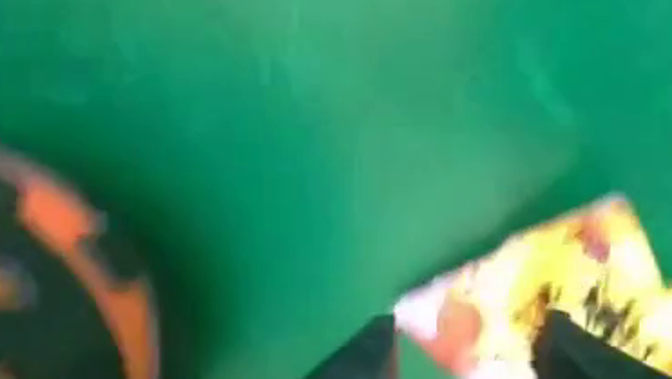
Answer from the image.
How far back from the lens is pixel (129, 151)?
about 7.9 inches
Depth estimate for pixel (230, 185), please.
about 7.6 inches
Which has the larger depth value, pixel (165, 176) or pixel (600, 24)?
pixel (165, 176)
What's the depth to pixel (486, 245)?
about 6.9 inches
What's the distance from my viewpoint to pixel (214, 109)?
about 7.4 inches
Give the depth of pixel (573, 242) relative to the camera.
about 6.0 inches
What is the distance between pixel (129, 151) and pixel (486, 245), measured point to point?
about 4.6 inches
